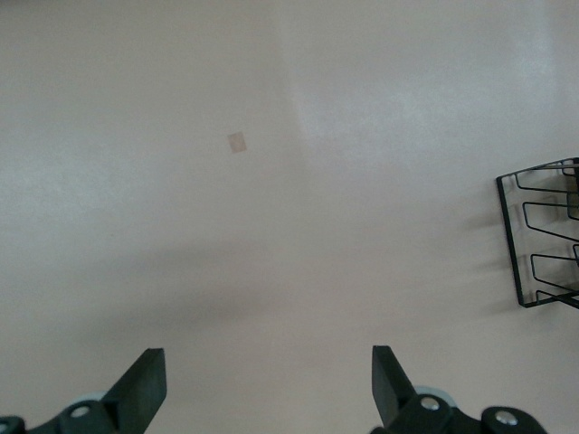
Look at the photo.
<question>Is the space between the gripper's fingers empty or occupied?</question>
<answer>Empty</answer>
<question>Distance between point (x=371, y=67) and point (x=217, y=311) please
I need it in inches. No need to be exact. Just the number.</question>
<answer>18</answer>
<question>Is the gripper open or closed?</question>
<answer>The gripper is open, with its two fingers held well apart.</answer>
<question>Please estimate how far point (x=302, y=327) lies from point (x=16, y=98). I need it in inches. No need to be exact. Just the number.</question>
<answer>23</answer>
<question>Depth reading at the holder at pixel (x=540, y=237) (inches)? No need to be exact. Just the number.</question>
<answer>23</answer>
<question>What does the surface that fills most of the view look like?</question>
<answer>It is a plain, smooth, pale beige-grey surface with a soft sheen.</answer>
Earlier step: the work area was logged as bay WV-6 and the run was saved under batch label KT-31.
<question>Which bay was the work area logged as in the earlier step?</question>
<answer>The work area was logged as bay WV-6.</answer>
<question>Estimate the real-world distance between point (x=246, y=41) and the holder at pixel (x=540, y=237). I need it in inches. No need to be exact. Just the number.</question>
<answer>22</answer>
